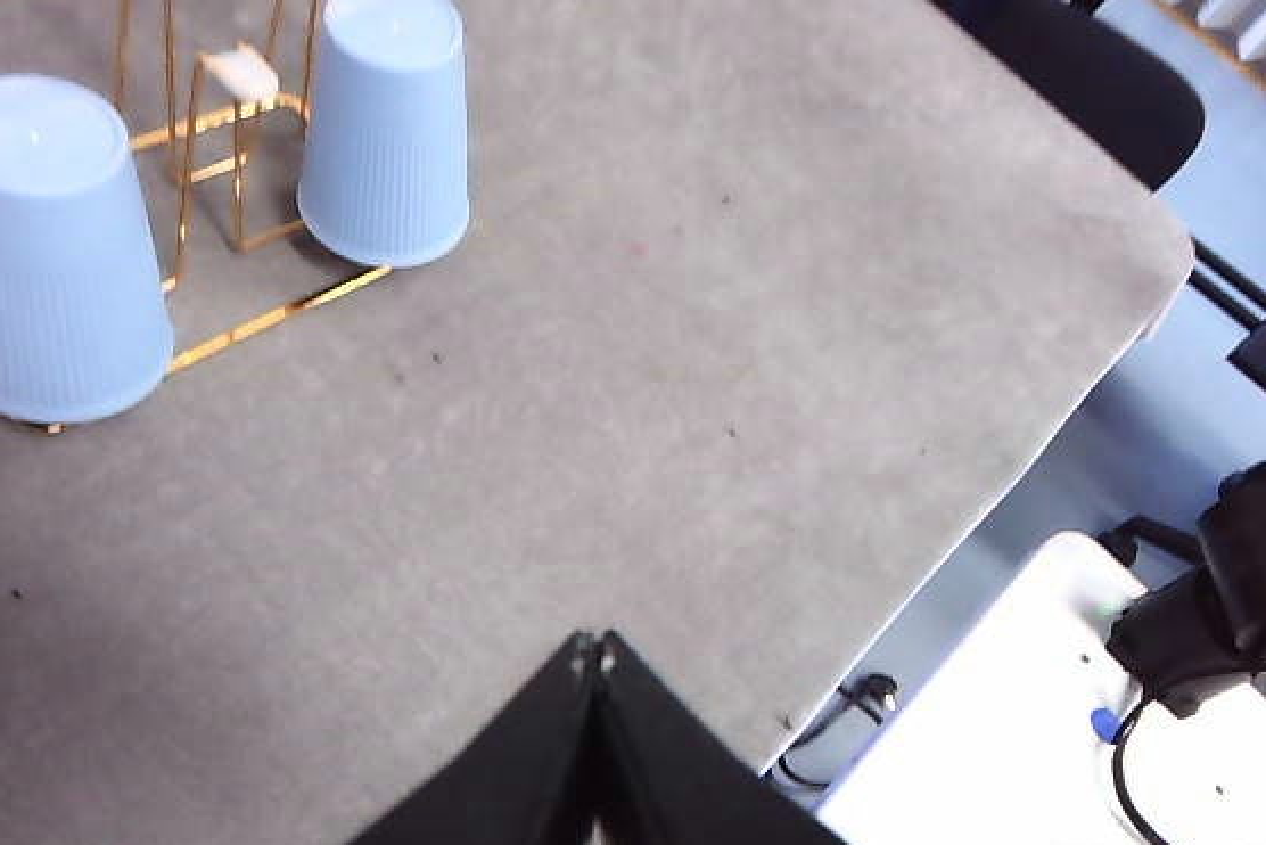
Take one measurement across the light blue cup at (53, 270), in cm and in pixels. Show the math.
Physical size ~ 12.9 cm
Opposite edges: (43, 76), (62, 421)
Size in the image = sqrt((62 - 43)**2 + (421 - 76)**2) = 346 px
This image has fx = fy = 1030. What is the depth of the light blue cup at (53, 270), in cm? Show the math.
Distance = focal length * physical size / size in the image = 1030 * 12.9 / 346 = 38.4 cm
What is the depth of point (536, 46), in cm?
69.6
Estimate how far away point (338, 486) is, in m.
0.48
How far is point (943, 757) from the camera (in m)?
0.51
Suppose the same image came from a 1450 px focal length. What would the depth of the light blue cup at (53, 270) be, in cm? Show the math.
Distance = focal length * physical size / size in the image = 1450 * 12.9 / 346 = 54.1 cm
